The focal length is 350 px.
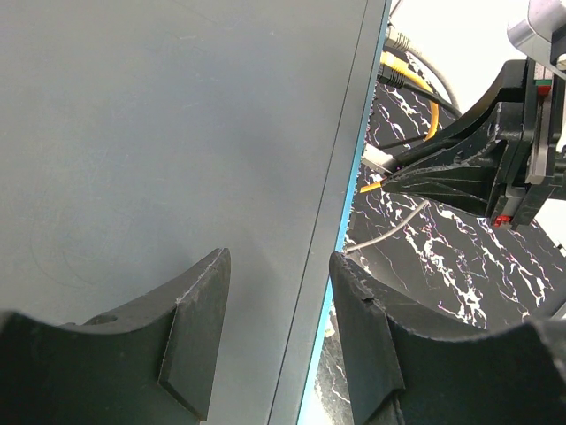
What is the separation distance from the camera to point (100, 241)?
0.619 ft

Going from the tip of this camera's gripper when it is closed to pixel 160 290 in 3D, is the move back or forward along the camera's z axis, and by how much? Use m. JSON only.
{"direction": "back", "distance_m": 0.053}

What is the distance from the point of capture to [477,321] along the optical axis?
23.22 inches

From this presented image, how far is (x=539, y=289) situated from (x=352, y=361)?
71.1 centimetres

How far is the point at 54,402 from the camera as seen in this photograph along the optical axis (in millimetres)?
43

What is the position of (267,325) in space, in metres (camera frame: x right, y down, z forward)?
(-0.010, 0.062, 0.195)

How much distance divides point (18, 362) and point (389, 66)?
310 millimetres

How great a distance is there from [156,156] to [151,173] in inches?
0.47

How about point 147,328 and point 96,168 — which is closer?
point 147,328

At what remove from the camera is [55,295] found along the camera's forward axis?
17.6cm

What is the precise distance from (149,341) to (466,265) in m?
0.662

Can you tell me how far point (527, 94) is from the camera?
0.582 feet

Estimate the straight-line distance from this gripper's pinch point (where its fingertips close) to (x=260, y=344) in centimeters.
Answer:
6.8

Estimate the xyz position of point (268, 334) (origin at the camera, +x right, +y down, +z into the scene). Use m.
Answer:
(-0.009, 0.067, 0.194)

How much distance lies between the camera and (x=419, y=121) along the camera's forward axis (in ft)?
2.291

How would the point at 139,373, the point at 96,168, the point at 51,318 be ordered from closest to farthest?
the point at 139,373 → the point at 51,318 → the point at 96,168

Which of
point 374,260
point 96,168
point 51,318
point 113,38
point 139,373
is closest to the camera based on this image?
point 139,373

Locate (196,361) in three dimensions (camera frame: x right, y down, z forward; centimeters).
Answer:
(-2.5, 4.2, 9.8)

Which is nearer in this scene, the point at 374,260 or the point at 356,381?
the point at 356,381

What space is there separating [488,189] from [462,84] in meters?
0.639

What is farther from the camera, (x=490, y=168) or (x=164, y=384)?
(x=490, y=168)

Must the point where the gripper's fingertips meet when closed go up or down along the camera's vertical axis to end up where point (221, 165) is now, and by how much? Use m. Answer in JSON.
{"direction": "up", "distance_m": 0.051}

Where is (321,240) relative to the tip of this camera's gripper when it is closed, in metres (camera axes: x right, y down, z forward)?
(0.025, -0.004, 0.068)

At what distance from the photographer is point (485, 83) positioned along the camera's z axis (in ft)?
2.330

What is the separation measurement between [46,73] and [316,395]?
0.484m

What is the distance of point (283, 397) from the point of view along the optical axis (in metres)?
0.186

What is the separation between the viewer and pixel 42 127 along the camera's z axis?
198 mm
